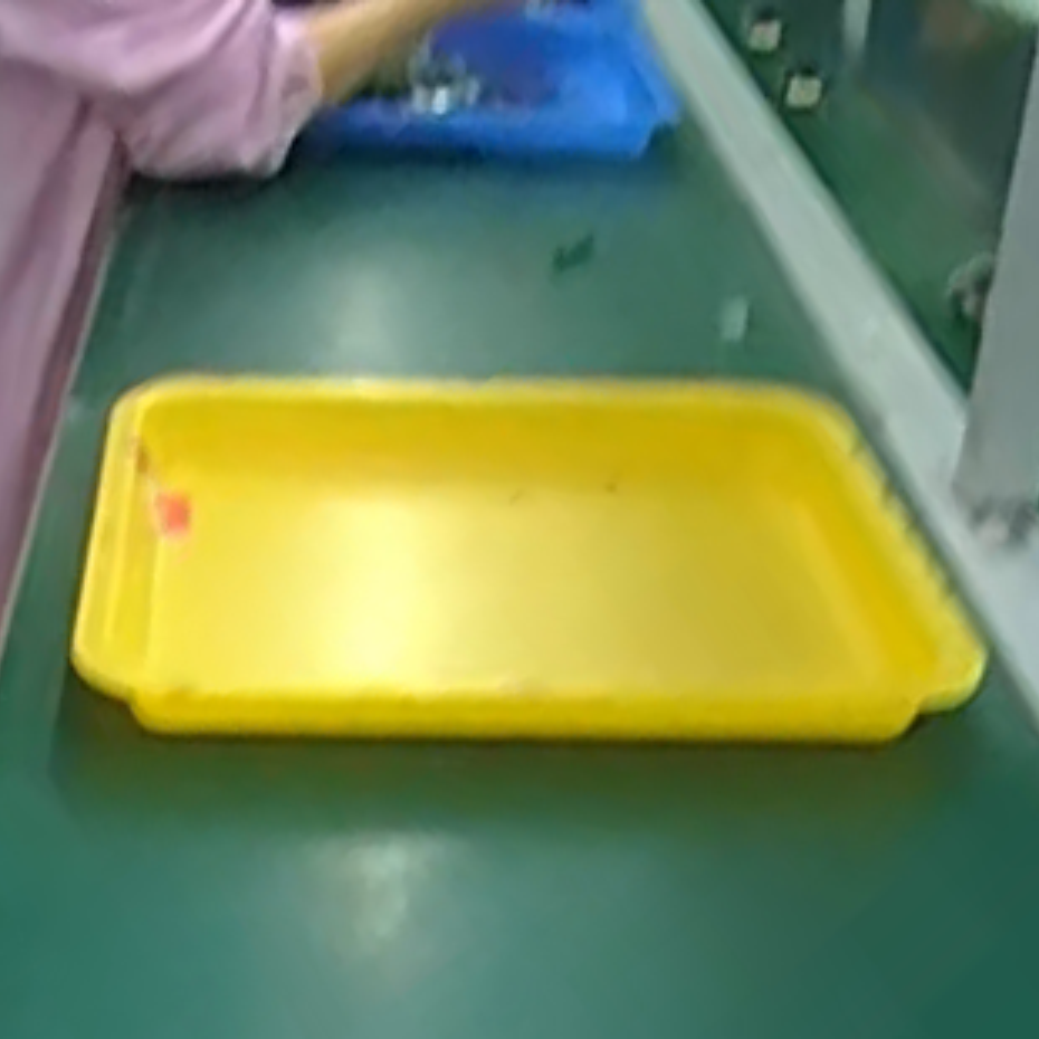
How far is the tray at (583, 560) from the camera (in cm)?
80.3
